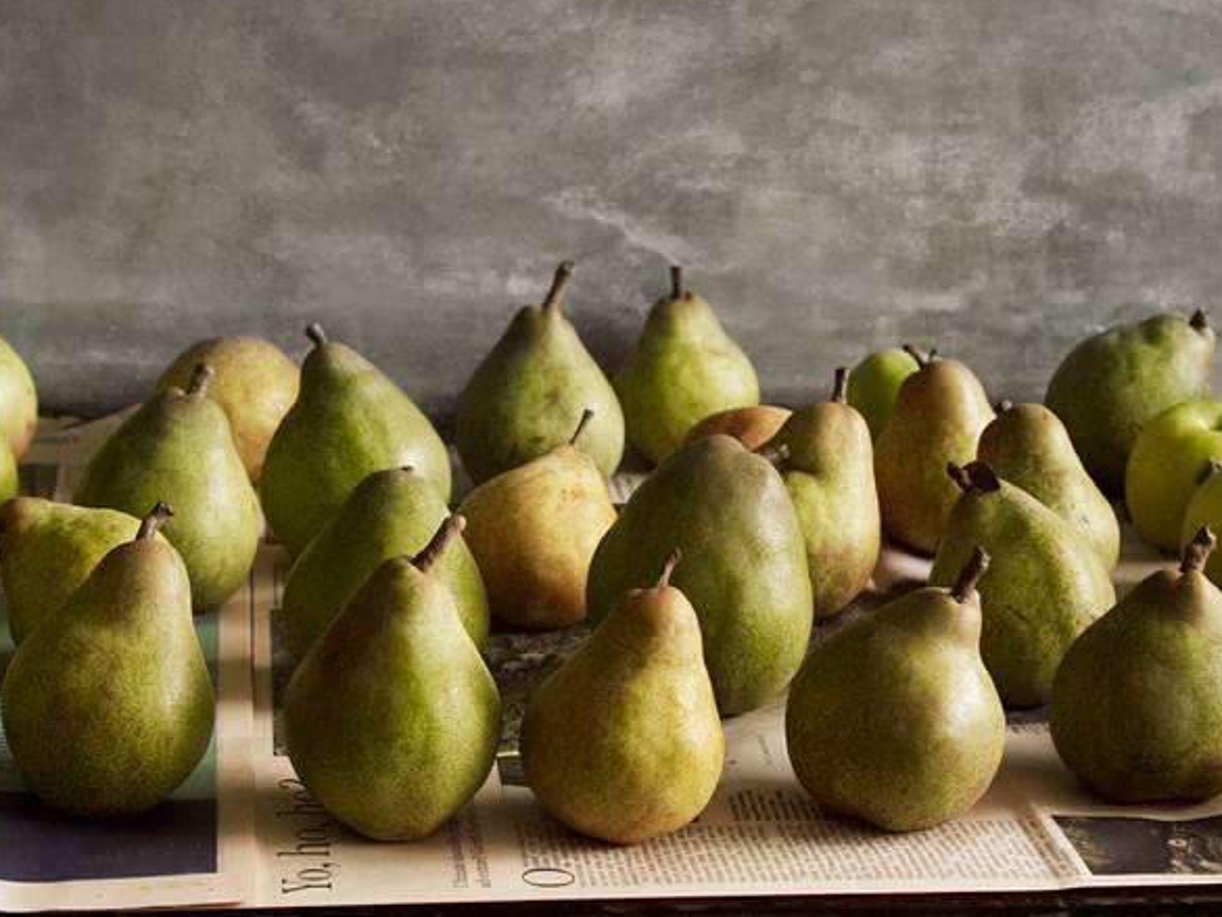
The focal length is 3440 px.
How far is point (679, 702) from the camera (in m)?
1.007
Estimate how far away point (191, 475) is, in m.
1.169
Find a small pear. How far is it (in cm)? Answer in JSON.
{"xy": [395, 704], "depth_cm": 100.4}
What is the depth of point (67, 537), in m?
1.119
